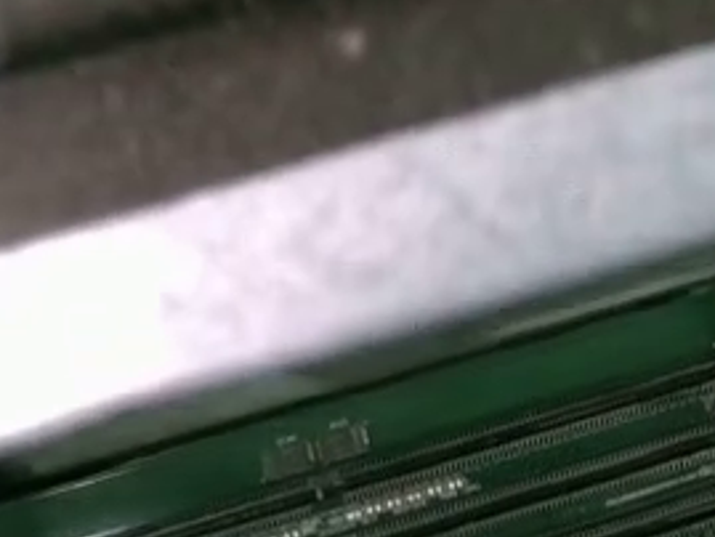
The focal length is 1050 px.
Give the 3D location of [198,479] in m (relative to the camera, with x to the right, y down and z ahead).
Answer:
(-0.025, 0.034, 0.178)

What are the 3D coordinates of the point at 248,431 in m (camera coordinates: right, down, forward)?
(-0.017, 0.026, 0.179)

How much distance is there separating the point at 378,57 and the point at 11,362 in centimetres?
1.3

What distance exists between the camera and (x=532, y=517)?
0.170 metres

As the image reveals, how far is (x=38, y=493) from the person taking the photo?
0.182 metres

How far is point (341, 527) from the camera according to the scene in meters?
0.174

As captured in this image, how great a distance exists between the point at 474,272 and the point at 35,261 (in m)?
0.012

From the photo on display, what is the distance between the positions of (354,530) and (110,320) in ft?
0.488

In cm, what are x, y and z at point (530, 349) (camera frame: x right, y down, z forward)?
(2.9, 1.3, 17.4)

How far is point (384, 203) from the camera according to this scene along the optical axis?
0.030 m

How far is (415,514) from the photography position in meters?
0.173

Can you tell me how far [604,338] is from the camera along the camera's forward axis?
0.172 metres

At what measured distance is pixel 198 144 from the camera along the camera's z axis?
0.031 meters

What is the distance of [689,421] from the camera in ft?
0.549

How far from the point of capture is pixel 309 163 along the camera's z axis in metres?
0.030

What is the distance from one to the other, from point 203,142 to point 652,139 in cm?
1.3
